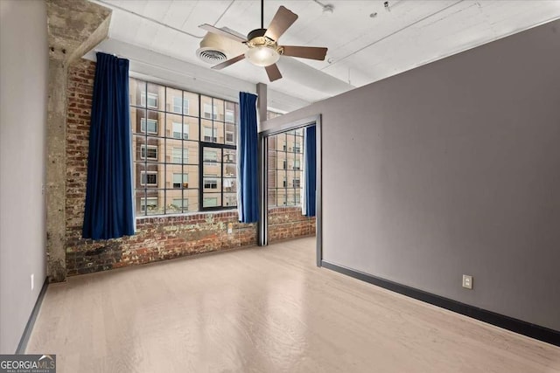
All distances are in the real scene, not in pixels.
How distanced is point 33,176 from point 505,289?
4.38 metres

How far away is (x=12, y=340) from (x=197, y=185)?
3.20 meters

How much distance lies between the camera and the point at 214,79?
482 cm

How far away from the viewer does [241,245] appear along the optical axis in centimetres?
520

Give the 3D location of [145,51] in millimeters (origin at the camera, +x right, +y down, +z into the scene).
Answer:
(-2039, -2059, 4090)

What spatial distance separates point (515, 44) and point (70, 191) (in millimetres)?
5062

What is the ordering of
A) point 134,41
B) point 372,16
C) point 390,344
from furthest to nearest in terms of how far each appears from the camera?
point 134,41, point 372,16, point 390,344

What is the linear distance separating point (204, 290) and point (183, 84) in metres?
3.32

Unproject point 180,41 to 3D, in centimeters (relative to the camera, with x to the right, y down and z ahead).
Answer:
(-143, -209, 388)

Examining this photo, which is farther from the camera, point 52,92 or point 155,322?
point 52,92

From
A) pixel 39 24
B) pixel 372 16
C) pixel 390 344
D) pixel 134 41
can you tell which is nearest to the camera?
pixel 390 344

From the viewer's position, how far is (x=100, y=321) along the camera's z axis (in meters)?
2.41

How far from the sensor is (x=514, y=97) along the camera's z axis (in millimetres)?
2287

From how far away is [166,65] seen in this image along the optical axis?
429cm

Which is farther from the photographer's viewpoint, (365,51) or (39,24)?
(365,51)

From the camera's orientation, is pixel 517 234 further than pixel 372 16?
No

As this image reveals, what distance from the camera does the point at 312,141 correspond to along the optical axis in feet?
20.9

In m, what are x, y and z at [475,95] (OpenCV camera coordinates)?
(1.82, -0.85, 2.51)

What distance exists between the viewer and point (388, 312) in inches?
103

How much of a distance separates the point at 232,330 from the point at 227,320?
189mm

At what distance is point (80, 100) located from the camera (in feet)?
11.9

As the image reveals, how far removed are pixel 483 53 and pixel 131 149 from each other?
14.0 feet

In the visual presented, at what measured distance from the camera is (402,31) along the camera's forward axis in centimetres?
360
